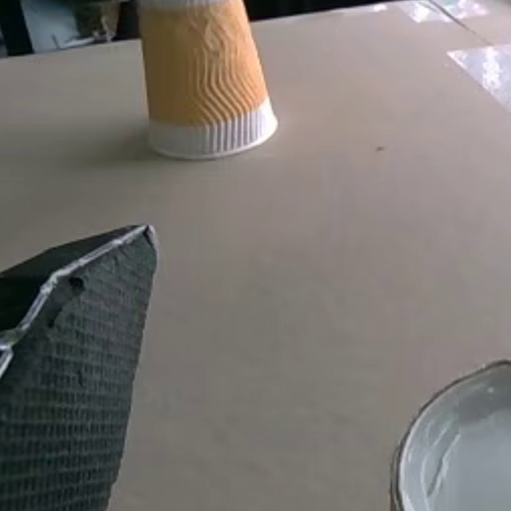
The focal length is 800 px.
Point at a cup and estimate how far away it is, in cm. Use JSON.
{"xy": [206, 85], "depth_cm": 40.7}
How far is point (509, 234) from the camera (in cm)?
32.3
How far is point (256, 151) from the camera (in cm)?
42.5
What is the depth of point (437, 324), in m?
0.27
